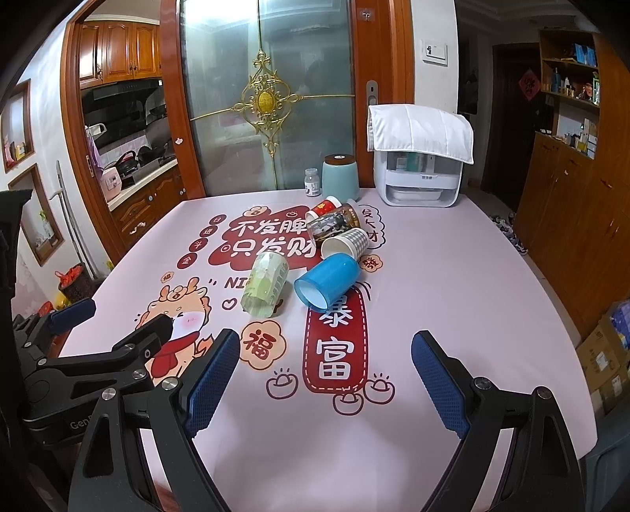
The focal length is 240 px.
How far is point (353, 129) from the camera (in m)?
0.723
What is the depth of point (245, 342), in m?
0.359
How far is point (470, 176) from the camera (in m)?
2.774
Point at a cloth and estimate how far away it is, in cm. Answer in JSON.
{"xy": [418, 128], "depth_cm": 51.7}
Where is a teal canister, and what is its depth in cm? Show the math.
Location: (340, 173)
Opposite edges: (322, 179), (358, 178)
Size in the image = √((358 − 322)² + (179 − 178)²) = 36 px
Actual size ≈ 10.4 cm
Depth = focal length × actual size ÷ size in the image = 240 × 10.4 ÷ 36 = 69.3 cm
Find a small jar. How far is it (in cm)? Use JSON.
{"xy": [311, 180], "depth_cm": 73.2}
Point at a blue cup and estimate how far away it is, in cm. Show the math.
Location: (331, 278)
Opposite edges: (302, 301), (357, 262)
Size in the image = √((357 − 302)² + (301 − 262)²) = 67 px
Actual size ≈ 11.6 cm
Depth = focal length × actual size ÷ size in the image = 240 × 11.6 ÷ 67 = 41.6 cm
